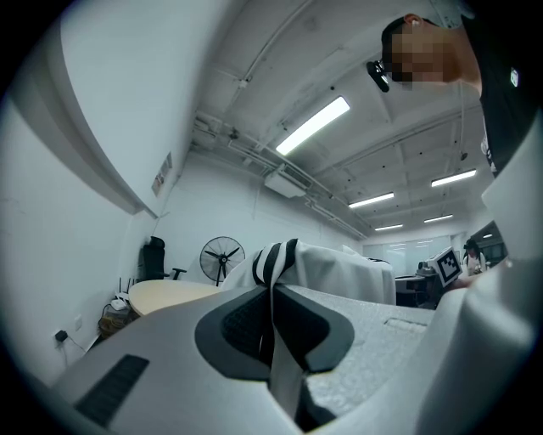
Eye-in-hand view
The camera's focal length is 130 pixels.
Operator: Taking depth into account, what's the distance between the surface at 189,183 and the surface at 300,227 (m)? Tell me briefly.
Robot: Roughly 3.10 metres.
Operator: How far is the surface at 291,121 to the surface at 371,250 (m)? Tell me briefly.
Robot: About 6.86 metres apart.
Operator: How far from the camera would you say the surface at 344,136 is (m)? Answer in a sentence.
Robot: That's 2.13 metres.
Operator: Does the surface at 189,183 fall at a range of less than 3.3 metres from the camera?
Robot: yes
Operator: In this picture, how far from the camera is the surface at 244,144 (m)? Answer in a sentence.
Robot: I'd estimate 2.43 metres.
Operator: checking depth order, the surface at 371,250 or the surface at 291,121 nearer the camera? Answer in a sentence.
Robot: The surface at 291,121 is in front.
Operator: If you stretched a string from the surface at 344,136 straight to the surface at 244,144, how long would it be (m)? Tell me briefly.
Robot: Roughly 2.04 metres in a straight line.
